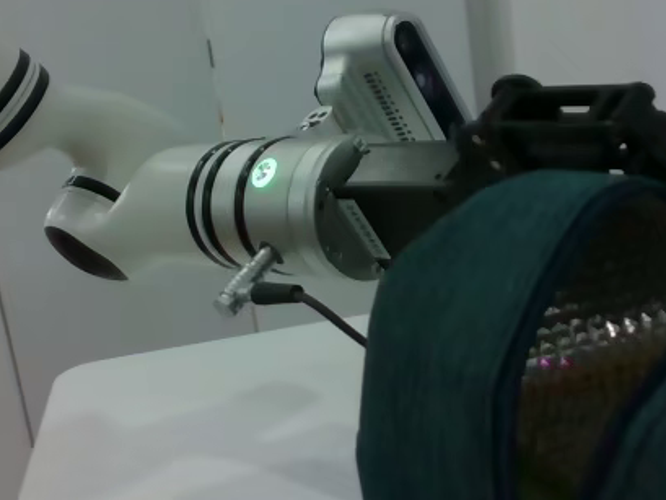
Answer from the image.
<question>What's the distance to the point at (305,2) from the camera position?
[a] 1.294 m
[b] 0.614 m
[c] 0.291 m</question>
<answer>[a]</answer>
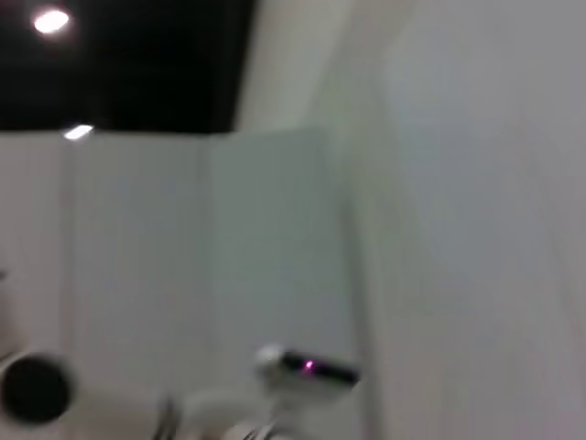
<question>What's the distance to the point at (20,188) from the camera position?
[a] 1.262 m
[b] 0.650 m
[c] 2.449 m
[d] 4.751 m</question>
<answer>[a]</answer>
